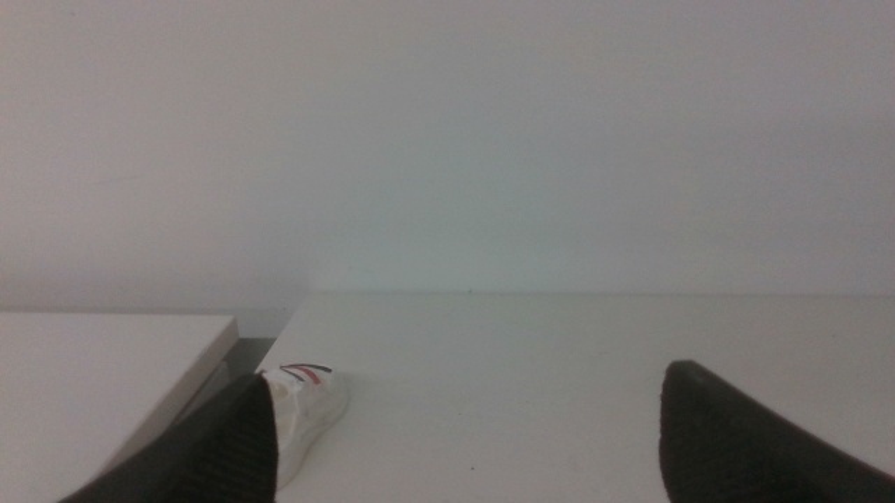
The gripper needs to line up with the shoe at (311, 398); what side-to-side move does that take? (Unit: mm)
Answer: 99 left
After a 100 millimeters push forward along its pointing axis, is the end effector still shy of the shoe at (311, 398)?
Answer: yes
